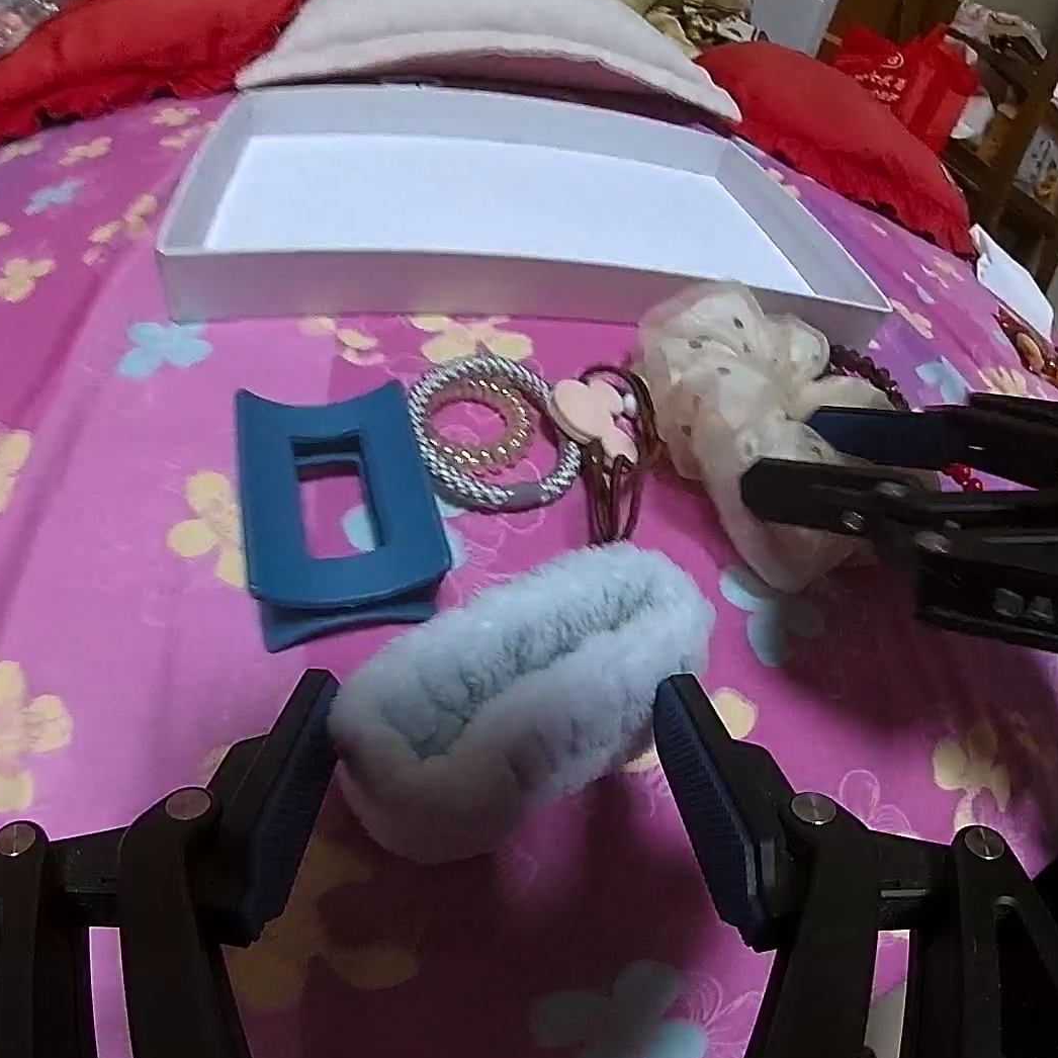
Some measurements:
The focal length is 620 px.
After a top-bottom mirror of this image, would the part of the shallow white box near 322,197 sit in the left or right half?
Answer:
left
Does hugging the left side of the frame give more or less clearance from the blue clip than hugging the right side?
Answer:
less
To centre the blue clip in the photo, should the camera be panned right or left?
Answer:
left
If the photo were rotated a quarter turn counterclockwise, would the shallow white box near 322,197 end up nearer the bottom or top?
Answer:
bottom
